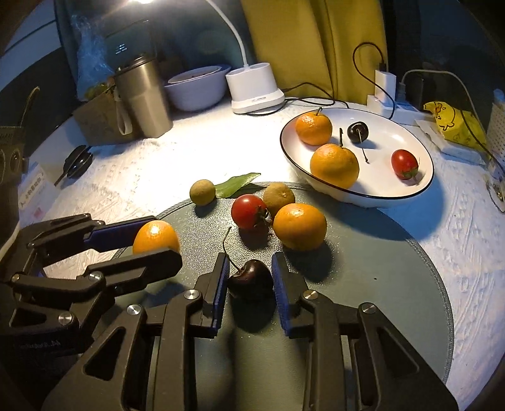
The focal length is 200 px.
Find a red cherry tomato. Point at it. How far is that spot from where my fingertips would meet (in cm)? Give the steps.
Where the fingertips would meet: pixel (252, 260), depth ≈ 12.9 cm
Red cherry tomato: pixel (248, 209), depth ≈ 14.2 cm
Ahead = object depth - fingertip depth = 14.2 - 12.9 = 1.3 cm
Right of the fingertips ≈ -0.3 cm
Down from the fingertips ≈ -3.5 cm
Total distance = √(ahead² + right² + down²) = √(1.3² + (-0.3)² + (-3.5)²) = 3.7 cm
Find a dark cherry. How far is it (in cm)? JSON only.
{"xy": [358, 127], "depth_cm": 19.1}
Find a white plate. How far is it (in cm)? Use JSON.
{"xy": [377, 187], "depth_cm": 15.8}
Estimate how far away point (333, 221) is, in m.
0.147
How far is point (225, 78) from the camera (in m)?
0.334
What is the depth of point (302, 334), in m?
0.065
